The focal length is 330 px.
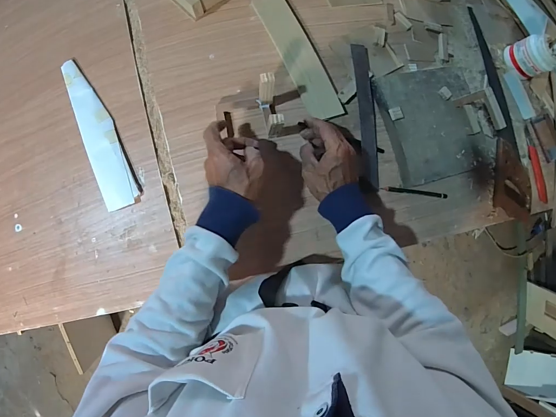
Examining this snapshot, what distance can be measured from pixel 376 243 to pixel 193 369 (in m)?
0.27

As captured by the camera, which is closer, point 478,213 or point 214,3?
point 214,3

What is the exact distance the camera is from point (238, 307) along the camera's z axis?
385mm

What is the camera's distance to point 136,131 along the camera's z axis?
1.667 ft

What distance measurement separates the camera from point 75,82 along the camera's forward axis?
48.6 centimetres

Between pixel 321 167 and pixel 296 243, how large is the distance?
145 millimetres

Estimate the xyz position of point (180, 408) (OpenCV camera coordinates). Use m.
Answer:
(-0.068, 0.144, 0.202)

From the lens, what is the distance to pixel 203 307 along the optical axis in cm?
36.1

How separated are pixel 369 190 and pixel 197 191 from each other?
27.8cm

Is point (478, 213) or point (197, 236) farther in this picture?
point (478, 213)

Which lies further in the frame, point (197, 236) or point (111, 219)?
point (111, 219)

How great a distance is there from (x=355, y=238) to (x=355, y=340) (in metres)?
0.18

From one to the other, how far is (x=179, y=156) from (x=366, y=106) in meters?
0.31

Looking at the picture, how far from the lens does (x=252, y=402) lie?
199 mm

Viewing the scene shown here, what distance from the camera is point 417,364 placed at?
0.812 ft

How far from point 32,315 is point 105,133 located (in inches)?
15.27

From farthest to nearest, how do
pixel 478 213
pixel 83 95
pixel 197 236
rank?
pixel 478 213 → pixel 83 95 → pixel 197 236

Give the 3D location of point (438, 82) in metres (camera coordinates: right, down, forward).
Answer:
(0.279, -0.225, 0.501)

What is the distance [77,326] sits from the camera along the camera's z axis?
2.942 ft

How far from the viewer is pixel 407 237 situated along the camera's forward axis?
550 millimetres

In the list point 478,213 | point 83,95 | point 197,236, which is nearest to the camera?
point 197,236

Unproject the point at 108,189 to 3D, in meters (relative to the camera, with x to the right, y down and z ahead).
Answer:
(-0.274, -0.040, 0.496)

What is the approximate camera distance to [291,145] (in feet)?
1.69
